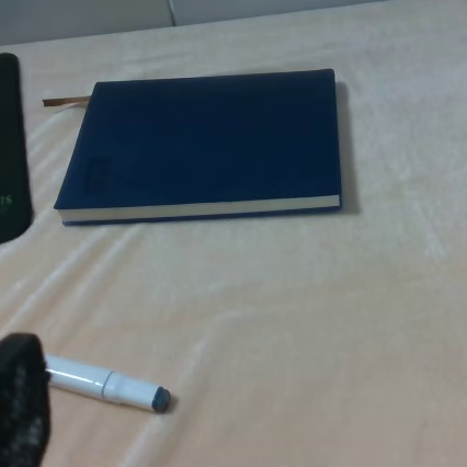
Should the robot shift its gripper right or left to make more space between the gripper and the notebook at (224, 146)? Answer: right
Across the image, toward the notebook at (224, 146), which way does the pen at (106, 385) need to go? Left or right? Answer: right
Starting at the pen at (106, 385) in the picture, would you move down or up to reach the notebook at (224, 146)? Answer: up
